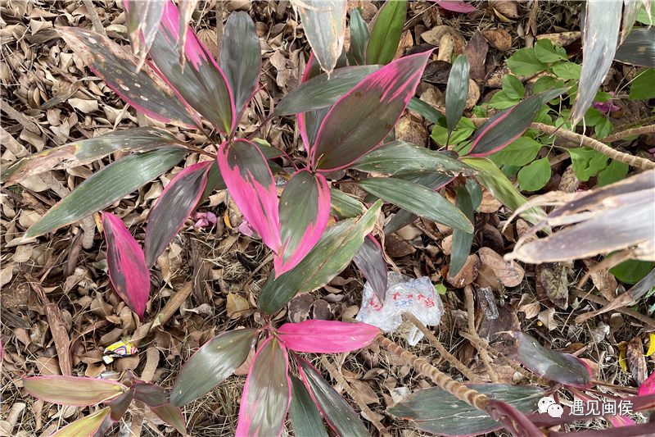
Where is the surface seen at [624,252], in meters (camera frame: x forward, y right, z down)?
(0.26, 0.21, 0.02)

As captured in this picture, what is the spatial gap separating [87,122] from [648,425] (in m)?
1.32

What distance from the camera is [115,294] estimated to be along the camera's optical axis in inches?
42.4

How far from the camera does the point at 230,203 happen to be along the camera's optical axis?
1.09 metres

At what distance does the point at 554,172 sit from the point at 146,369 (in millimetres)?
1327

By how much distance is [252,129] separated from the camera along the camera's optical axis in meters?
1.13

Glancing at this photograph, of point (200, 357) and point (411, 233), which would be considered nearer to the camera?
point (200, 357)

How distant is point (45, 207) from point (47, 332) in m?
0.35

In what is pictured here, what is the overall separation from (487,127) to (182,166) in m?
0.84

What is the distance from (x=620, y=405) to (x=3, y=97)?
1541 mm

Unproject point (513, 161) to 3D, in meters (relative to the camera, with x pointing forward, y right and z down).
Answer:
(0.86, 0.43, -0.13)

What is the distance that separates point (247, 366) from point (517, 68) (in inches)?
40.1

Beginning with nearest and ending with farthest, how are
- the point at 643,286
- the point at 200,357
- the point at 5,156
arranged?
the point at 200,357, the point at 643,286, the point at 5,156

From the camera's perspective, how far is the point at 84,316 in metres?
1.06

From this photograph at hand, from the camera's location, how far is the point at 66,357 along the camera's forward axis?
39.7 inches

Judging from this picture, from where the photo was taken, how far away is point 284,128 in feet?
3.74

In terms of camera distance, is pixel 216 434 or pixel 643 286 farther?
pixel 216 434

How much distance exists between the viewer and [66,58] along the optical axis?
1.07 meters

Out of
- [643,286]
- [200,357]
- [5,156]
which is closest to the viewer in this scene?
[200,357]

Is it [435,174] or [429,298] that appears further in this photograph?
[429,298]

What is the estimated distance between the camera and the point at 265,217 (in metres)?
0.50

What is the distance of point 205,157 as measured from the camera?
111cm

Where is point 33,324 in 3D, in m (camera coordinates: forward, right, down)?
(1.04, -0.81, 0.29)
